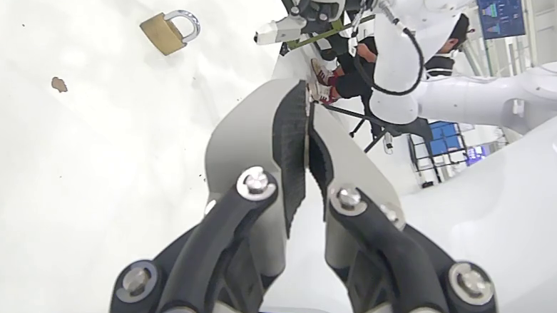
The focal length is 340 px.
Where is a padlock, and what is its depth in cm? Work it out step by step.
Location: (157, 28)
Edges: (164, 14), (182, 48)
Apparent span = sqrt((182 - 164)^2 + (48 - 14)^2) = 38 px
Actual span: about 4.1 cm
Depth = focal length * actual span / apparent span = 340 * 4.1 / 38 = 36.7 cm
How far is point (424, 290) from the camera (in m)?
0.067
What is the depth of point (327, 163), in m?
0.104
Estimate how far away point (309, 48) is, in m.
2.827
